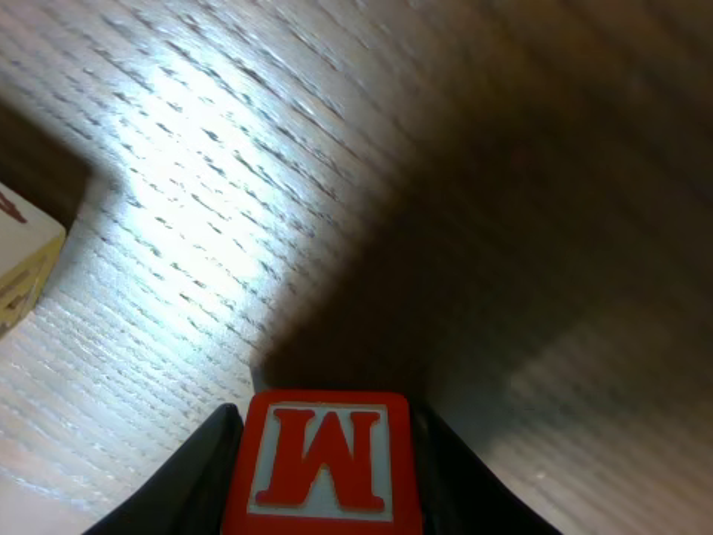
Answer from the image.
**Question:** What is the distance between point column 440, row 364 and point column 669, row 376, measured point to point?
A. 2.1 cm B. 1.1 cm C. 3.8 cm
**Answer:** C

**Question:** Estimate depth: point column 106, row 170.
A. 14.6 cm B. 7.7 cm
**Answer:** B

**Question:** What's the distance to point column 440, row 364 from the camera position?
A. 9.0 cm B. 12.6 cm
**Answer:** A

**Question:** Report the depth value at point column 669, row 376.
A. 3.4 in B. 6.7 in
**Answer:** A

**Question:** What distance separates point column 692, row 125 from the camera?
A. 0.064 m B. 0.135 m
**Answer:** A

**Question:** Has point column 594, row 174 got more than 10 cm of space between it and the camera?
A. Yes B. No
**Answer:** B

